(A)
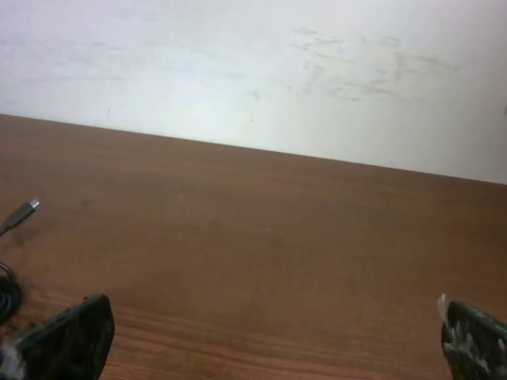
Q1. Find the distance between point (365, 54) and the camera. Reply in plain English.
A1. It's roughly 52.9 cm from the lens.

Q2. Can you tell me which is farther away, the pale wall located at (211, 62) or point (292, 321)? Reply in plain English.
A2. The pale wall located at (211, 62), I'd say.

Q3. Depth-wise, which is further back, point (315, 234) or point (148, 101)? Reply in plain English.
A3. Probably point (148, 101).

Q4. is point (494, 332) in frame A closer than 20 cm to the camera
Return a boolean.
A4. True

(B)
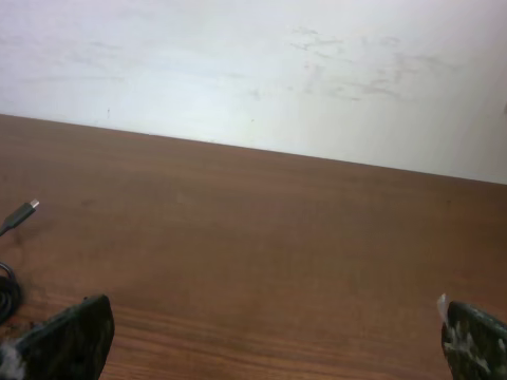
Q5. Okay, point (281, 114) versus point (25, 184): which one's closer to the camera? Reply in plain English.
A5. Pretty sure it's point (25, 184).

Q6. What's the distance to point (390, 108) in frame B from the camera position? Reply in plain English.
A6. Roughly 56.3 cm.

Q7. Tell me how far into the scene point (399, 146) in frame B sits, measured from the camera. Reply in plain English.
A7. 59.0 cm, roughly.

